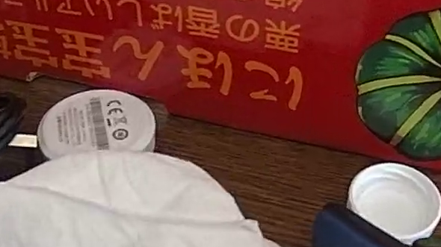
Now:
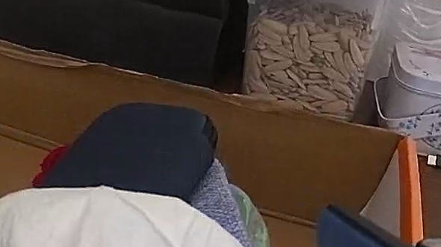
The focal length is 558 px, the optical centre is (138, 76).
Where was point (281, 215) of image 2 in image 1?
out of view
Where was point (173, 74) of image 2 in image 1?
out of view
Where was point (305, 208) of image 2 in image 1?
out of view
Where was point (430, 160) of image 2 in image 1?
out of view
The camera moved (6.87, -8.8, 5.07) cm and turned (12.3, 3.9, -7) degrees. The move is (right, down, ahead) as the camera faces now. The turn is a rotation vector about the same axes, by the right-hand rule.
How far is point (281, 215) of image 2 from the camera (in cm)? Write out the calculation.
Match in image 1: out of view, so can't triangulate
Depth by eye ≈ 30.5 cm
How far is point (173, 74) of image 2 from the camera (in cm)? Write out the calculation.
Match in image 1: out of view, so can't triangulate
Depth by eye ≈ 46.3 cm
